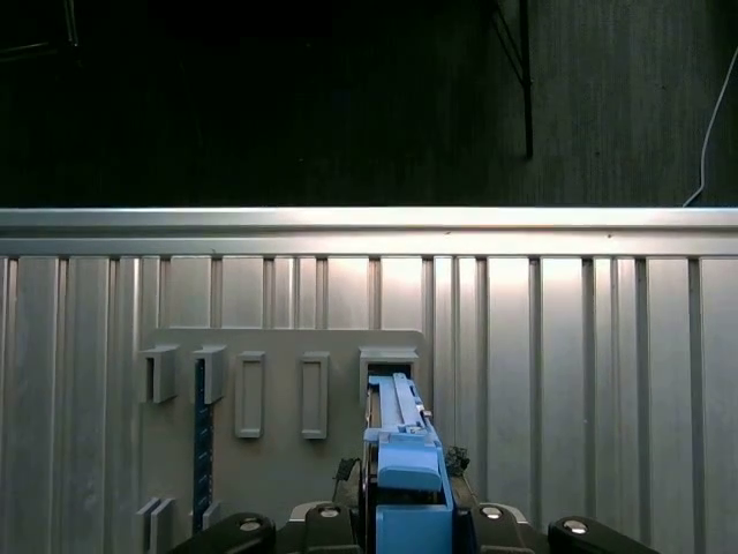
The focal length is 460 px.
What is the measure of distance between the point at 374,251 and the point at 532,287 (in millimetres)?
121

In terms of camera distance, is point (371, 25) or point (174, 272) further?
point (371, 25)

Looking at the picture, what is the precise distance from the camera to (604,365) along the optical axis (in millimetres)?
334

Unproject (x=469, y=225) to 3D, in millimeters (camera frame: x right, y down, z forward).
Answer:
(75, -42, 339)

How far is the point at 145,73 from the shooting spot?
114.9 cm

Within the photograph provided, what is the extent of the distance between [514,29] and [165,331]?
115.1 cm

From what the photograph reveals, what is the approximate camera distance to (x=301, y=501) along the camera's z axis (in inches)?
12.85

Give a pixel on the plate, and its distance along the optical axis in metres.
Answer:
[277, 461], 0.327 metres

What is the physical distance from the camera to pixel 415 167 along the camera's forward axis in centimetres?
110.6

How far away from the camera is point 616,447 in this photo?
33.2cm

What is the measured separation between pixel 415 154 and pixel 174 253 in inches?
33.89

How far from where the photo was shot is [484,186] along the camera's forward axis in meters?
1.099

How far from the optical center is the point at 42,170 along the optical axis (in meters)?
1.148

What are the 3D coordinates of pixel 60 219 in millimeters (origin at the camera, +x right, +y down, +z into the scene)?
(-231, -47, 338)

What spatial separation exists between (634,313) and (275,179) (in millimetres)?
932

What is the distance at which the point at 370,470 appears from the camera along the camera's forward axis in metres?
0.137
